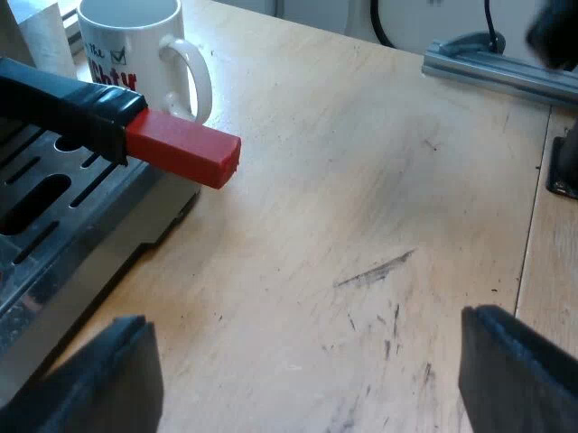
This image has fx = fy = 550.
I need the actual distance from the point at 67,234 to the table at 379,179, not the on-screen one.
24.8 cm
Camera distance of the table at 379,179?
45.6 cm
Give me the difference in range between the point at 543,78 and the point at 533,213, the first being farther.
10.3 cm
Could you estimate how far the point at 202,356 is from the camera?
33.3 cm
